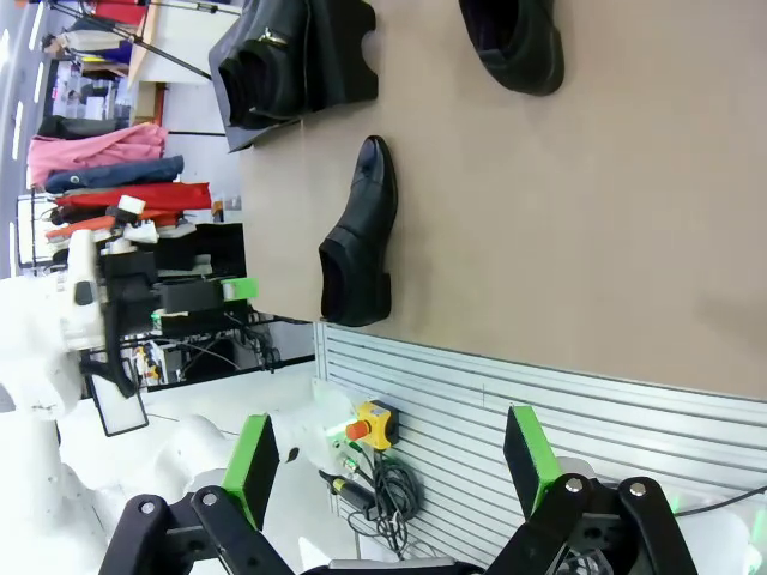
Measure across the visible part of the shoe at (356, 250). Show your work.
Physical span ~ 26.3 cm
Edge pixels: (352, 326), (363, 142)
Apparent span = sqrt((363 - 352)**2 + (326 - 142)**2) = 184 px
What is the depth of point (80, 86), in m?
4.30
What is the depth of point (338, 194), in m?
0.70
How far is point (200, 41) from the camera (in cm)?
245.1
